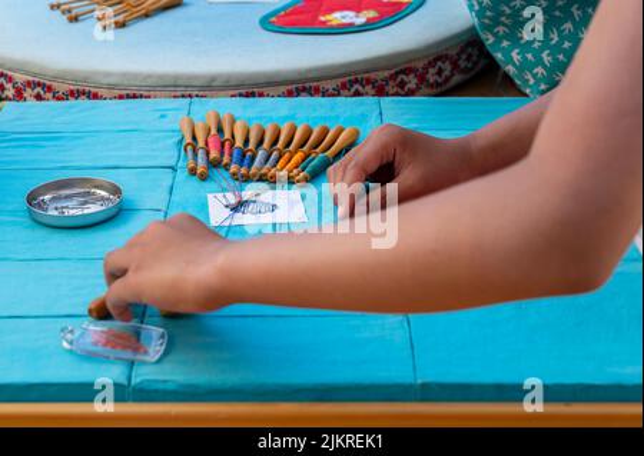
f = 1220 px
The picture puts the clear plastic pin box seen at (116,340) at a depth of 87 centimeters.
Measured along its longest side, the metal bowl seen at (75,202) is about 8 centimeters.
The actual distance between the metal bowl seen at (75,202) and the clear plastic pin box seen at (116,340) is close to 21 centimeters.
